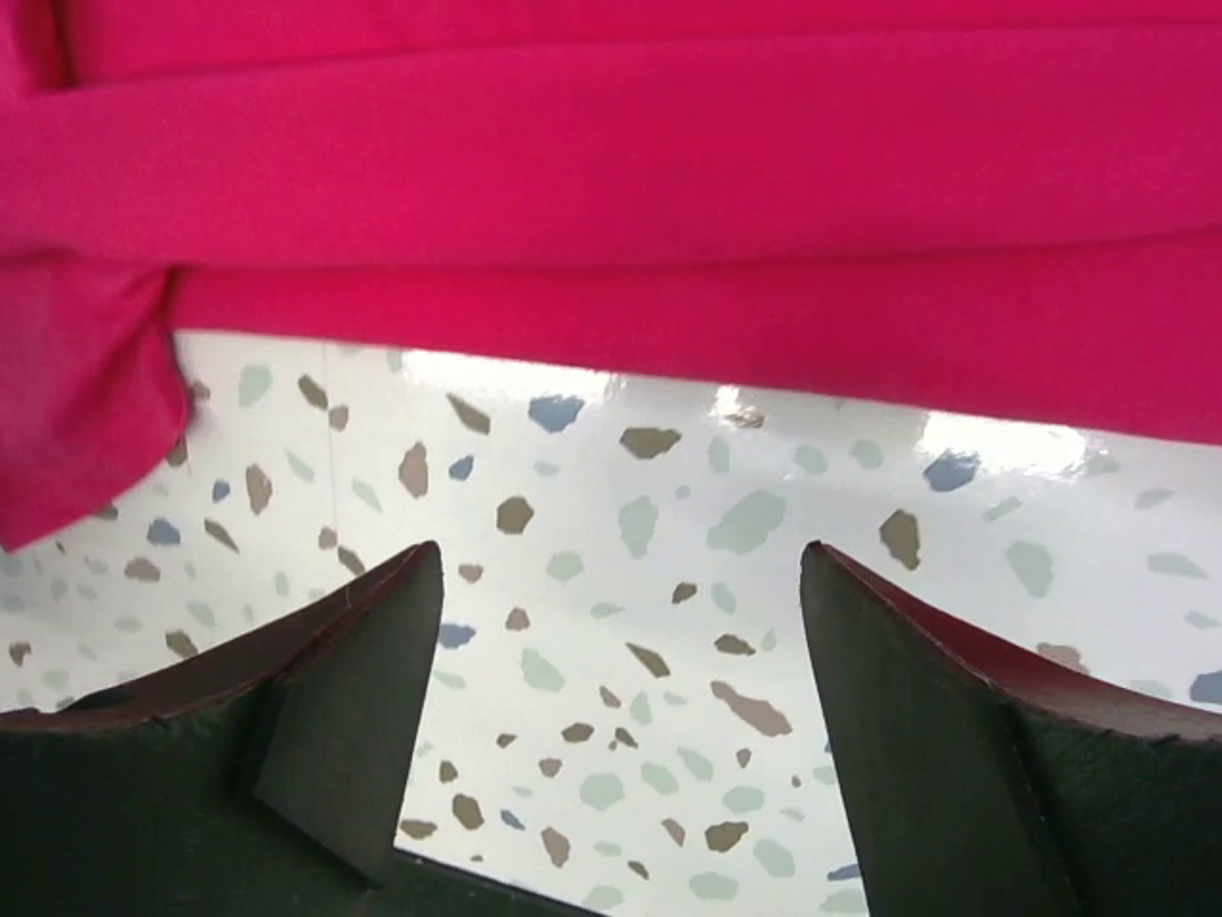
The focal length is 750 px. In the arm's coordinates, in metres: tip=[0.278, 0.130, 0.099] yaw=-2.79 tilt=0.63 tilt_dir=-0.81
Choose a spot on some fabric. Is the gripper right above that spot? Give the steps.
Fabric: at (936, 201)
Going straight down, the gripper lands at: (704, 442)
Gap right in the image ~ 0.059 m
Gap up in the image ~ 0.070 m
Image right, in the arm's axes = (cos(yaw), sin(yaw)) = (cos(-2.79), sin(-2.79)) = (-0.939, -0.344)
Image up, in the arm's axes = (-sin(yaw), cos(yaw)) = (0.344, -0.939)
Move = gap right * image right + gap up * image up = 0.059 * (-0.939, -0.344) + 0.070 * (0.344, -0.939) = (-0.031, -0.086) m
Target = tip + move = (0.278, 0.130) + (-0.031, -0.086) = (0.247, 0.044) m
Distance to move = sqrt((-0.031)**2 + (-0.086)**2) = 0.091 m
Lined up (within 0.02 m)? 0.091 >= 0.02, so no
